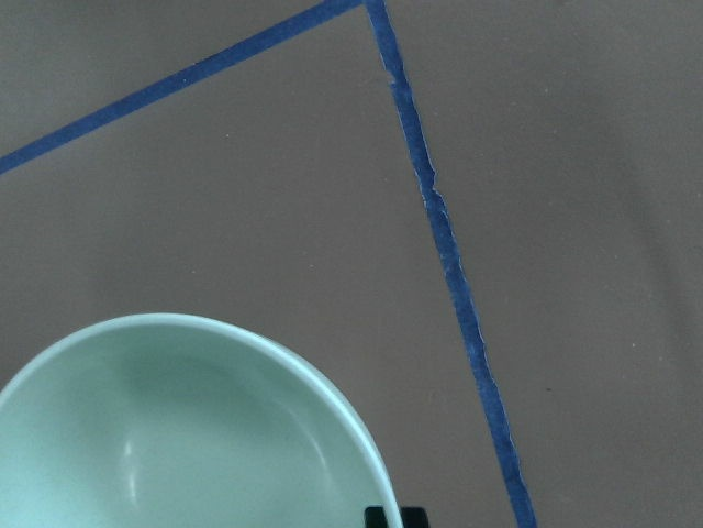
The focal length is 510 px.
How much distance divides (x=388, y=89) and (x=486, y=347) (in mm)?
137

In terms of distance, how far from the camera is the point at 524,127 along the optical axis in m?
0.238

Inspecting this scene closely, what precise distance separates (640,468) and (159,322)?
223 mm

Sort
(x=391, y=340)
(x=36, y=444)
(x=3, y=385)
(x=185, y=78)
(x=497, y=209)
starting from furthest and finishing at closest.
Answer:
(x=3, y=385) > (x=185, y=78) > (x=391, y=340) > (x=497, y=209) > (x=36, y=444)

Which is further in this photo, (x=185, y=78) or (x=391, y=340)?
(x=185, y=78)

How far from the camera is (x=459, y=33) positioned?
243 mm

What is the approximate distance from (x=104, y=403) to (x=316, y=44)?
0.643ft

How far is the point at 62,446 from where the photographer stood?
186 millimetres

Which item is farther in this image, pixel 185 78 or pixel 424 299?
pixel 185 78

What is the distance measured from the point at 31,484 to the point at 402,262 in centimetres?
18.0

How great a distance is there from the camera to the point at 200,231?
29.4 centimetres

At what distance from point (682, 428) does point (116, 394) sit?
0.794 feet

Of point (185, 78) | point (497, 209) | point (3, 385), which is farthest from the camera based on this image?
point (3, 385)

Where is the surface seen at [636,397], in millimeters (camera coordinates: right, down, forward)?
(131, 62, 233)

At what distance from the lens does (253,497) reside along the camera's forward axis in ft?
0.631

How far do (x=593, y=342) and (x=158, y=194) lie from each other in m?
0.248

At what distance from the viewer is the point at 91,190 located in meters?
0.314

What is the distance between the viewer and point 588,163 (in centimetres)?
23.1

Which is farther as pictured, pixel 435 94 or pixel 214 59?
pixel 214 59

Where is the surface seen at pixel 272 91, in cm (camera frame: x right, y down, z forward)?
(-4.3, -9.2, 27.3)

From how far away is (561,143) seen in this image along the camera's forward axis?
0.766 feet

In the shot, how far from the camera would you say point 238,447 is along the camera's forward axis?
0.638ft

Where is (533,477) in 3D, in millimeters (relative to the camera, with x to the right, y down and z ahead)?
(89, 106, 250)
